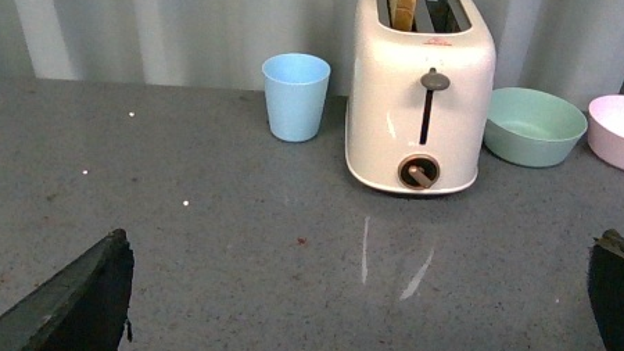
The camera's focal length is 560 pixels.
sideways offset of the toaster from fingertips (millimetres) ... right by 88
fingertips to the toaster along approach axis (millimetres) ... 345
